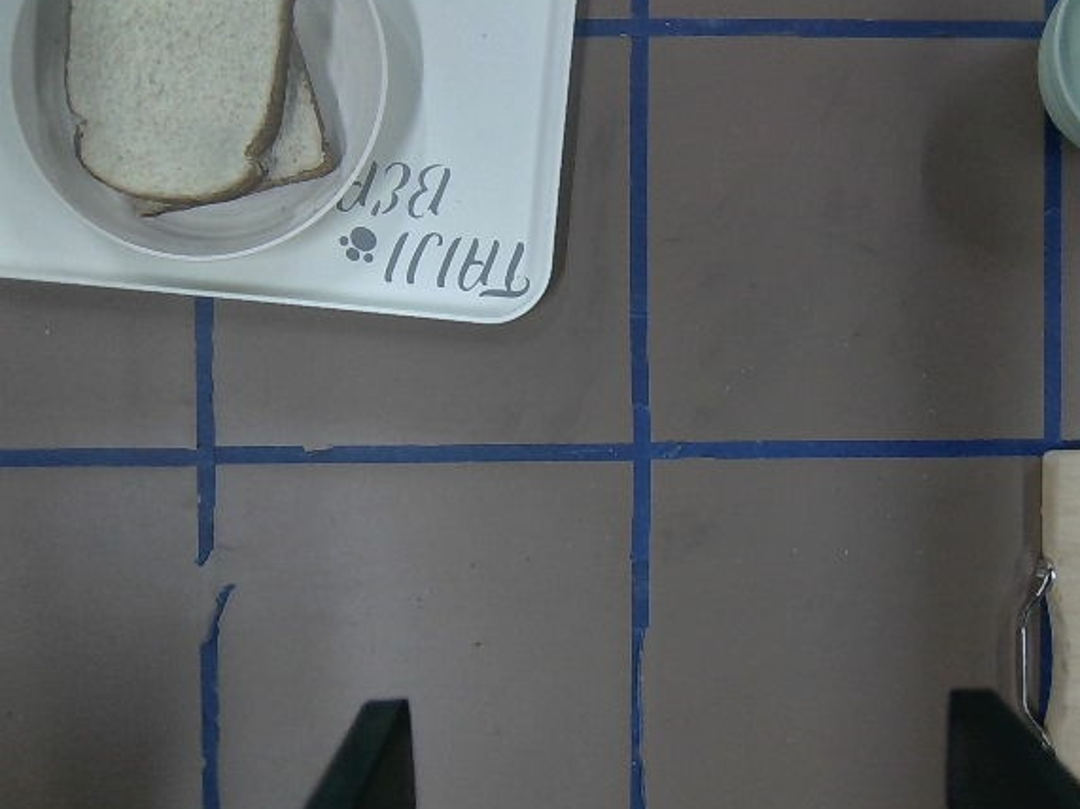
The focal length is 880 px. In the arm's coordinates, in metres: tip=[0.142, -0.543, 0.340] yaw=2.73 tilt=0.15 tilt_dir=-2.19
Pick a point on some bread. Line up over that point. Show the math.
Bread: pixel (178, 27)
Where the gripper would land: (615, 519)
Offset right in the picture ≈ -0.215 m
Offset up in the picture ≈ 0.254 m
Picture right, in the arm's axes = (cos(yaw), sin(yaw)) = (cos(2.73), sin(2.73)) = (-0.916, 0.400)
Picture up, in the arm's axes = (-sin(yaw), cos(yaw)) = (-0.400, -0.916)
Move = offset right * picture right + offset up * picture up = -0.215 * (-0.916, 0.400) + 0.254 * (-0.400, -0.916) = (0.095, -0.319) m
Target = tip + move = (0.142, -0.543) + (0.095, -0.319) = (0.237, -0.862) m
Length of the move = sqrt(0.095^2 + (-0.319)^2) = 0.333 m
Lined up already (within 0.02 m)? 0.333 >= 0.02, so no
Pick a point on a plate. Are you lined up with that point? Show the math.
Plate: pixel (337, 23)
Where the gripper would land: (615, 519)
Offset right in the picture ≈ -0.148 m
Offset up in the picture ≈ 0.277 m
Picture right, in the arm's axes = (cos(yaw), sin(yaw)) = (cos(2.73), sin(2.73)) = (-0.916, 0.400)
Picture up, in the arm's axes = (-sin(yaw), cos(yaw)) = (-0.400, -0.916)
Move = offset right * picture right + offset up * picture up = -0.148 * (-0.916, 0.400) + 0.277 * (-0.400, -0.916) = (0.025, -0.313) m
Target = tip + move = (0.142, -0.543) + (0.025, -0.313) = (0.167, -0.856) m
Length of the move = sqrt(0.025^2 + (-0.313)^2) = 0.314 m
Lined up (within 0.02 m)? 0.314 >= 0.02, so no
